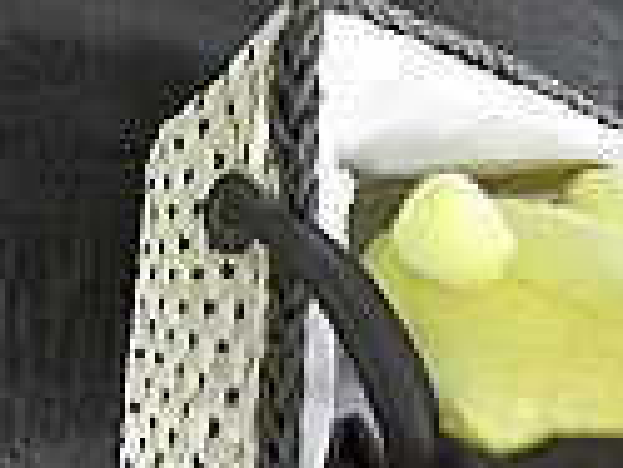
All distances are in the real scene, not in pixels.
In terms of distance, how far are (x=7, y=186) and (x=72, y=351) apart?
0.124 meters

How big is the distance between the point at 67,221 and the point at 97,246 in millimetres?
27

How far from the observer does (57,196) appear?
306mm

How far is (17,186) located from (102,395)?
6.48 inches

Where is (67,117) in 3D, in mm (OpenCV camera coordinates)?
(-171, -82, 307)

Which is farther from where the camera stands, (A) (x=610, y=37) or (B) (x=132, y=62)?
(A) (x=610, y=37)

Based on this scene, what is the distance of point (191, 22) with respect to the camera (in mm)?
358

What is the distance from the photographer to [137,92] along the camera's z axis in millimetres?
335

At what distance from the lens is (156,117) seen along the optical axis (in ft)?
1.131

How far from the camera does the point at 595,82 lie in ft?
2.382

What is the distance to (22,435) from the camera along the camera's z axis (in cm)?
30.1

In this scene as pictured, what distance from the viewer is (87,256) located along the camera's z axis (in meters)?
0.319

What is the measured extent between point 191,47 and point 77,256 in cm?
18.7

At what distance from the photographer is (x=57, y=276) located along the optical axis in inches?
12.13

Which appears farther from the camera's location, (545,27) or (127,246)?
(545,27)

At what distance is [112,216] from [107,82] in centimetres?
9.8

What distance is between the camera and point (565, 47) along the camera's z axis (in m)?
0.667

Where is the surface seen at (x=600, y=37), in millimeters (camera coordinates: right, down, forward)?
(451, -308, 723)

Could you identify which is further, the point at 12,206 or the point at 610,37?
the point at 610,37

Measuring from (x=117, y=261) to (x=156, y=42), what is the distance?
0.561 ft

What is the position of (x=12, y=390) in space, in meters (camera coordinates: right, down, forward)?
(-0.206, 0.108, 0.296)
